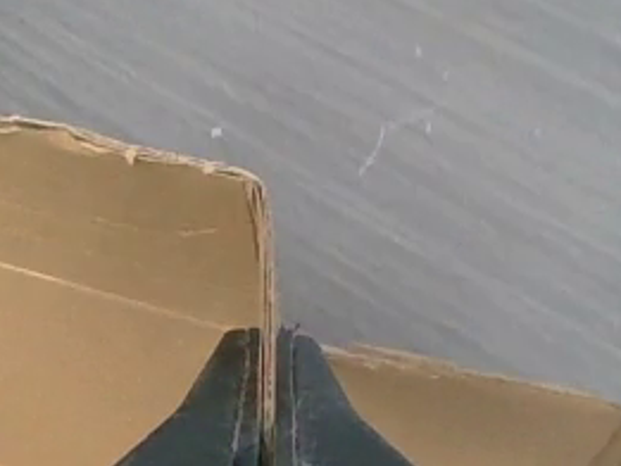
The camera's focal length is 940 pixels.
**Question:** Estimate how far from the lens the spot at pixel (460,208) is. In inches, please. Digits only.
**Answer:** 18.8

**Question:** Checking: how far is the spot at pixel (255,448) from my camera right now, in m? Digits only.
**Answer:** 0.096

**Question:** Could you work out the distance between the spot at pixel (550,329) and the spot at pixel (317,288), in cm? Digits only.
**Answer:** 11.3

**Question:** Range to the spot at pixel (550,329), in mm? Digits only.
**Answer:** 449

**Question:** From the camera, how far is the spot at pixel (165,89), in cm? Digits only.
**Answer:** 50.9

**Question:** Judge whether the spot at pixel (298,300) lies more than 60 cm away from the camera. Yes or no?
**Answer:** No

